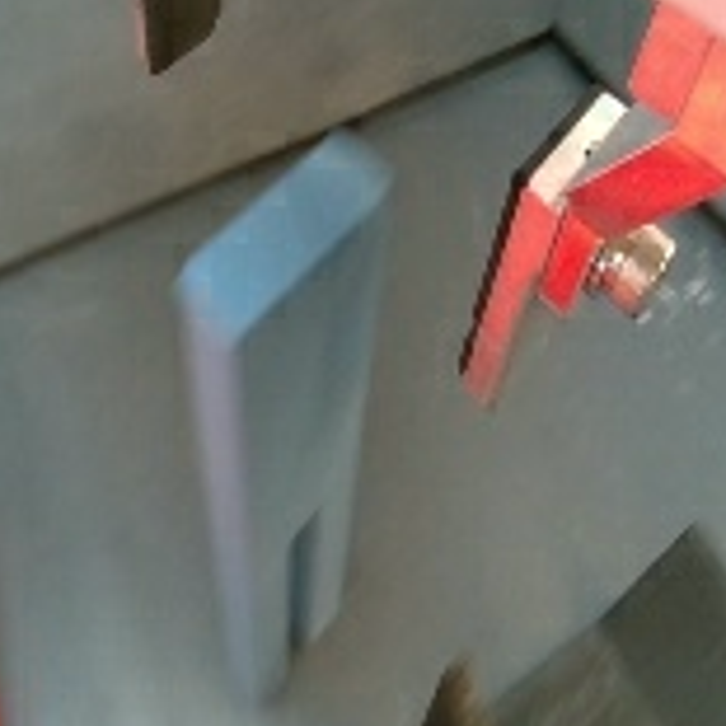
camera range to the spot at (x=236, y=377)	0.127 metres
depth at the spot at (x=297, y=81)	0.355 metres
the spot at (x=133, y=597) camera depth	0.252 metres
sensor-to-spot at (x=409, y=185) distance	0.357 metres
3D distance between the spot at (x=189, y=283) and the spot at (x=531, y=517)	0.190 metres
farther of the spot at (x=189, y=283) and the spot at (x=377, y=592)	The spot at (x=377, y=592)
